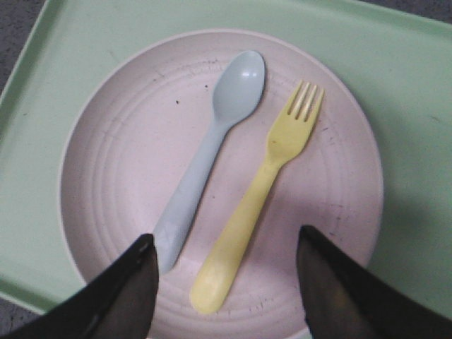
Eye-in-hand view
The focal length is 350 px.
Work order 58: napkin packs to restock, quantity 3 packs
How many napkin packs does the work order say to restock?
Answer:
The work order says to restock 3 packs.
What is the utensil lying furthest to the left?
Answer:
A pale blue spoon
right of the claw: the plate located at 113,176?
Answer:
No
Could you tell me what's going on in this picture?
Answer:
A pale pink plate sits on a light green tray-like surface, with a pale blue spoon and a yellow fork lying side by side on it. Two dark gripper fingers reach in from the bottom edge of the photo.
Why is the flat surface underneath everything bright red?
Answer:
It isn't red; the flat surface is pale green.
